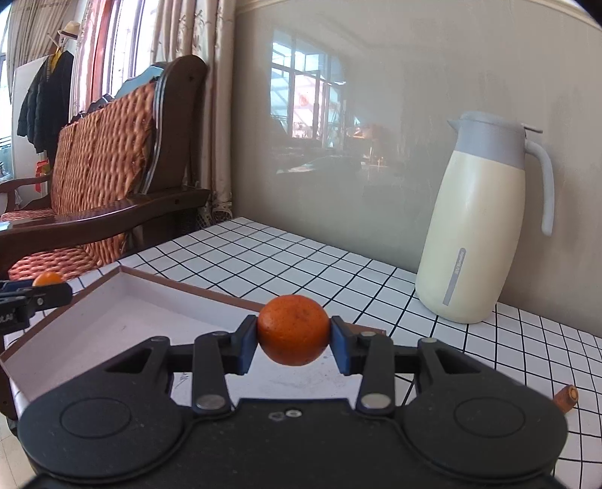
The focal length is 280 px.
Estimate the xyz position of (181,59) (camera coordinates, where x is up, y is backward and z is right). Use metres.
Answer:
(0.445, -0.483, -0.255)

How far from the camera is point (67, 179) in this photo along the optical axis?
0.99 meters

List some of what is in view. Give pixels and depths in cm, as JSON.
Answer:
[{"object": "cream thermos jug", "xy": [485, 226], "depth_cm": 27.3}]

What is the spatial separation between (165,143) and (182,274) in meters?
0.34

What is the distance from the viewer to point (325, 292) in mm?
387

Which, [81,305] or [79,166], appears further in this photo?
[79,166]

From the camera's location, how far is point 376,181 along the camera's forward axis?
18.90 inches

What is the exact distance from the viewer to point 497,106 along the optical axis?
30.7 centimetres

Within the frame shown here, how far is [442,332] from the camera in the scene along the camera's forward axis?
12.20 inches

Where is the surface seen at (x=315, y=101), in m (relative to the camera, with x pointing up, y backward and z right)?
(0.304, -0.494, 0.042)

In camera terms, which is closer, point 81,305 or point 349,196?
point 81,305

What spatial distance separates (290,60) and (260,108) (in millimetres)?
132

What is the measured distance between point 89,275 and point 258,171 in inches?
16.89

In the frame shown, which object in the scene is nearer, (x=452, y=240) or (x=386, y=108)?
(x=452, y=240)

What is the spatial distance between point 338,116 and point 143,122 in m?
0.44

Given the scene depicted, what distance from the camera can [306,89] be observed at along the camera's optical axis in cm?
49.5

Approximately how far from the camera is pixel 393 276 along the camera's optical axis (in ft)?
1.44

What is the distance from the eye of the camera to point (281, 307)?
0.12m
